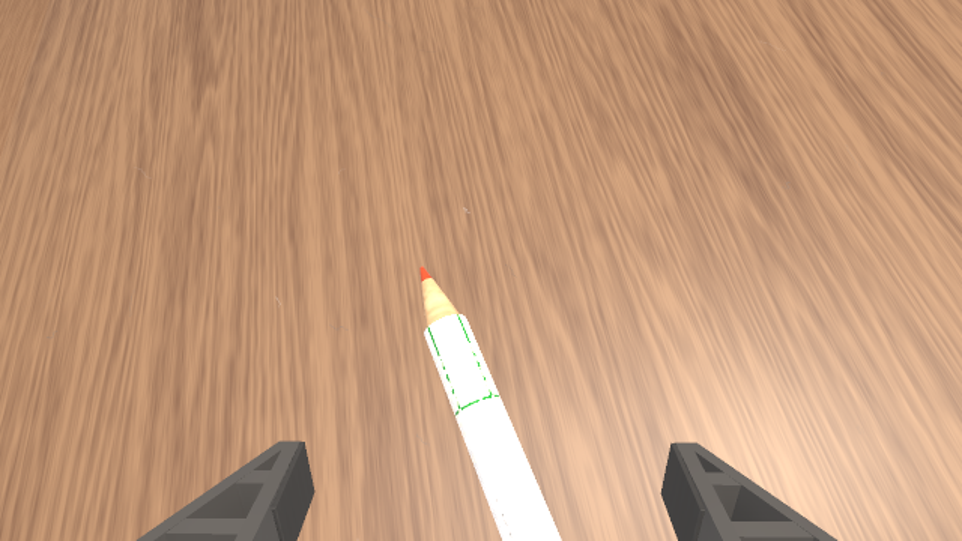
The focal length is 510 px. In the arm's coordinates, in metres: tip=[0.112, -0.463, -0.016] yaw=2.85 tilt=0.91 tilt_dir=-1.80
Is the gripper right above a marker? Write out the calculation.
Marker: at (484, 423)
Going straight down, the gripper lands at: (496, 481)
Gap right in the image ≈ -0.004 m
Gap up in the image ≈ 0.017 m
Image right, in the arm's axes = (cos(yaw), sin(yaw)) = (cos(2.85), sin(2.85)) = (-0.958, 0.287)
Image up, in the arm's axes = (-sin(yaw), cos(yaw)) = (-0.287, -0.958)
Move = gap right * image right + gap up * image up = -0.004 * (-0.958, 0.287) + 0.017 * (-0.287, -0.958) = (-0.001, -0.017) m
Goal = tip + move = (0.112, -0.463) + (-0.001, -0.017) = (0.111, -0.480) m
Length of the move = sqrt((-0.001)^2 + (-0.017)^2) = 0.017 m
Lined up (within 0.02 m)? 0.017 < 0.02, so yes
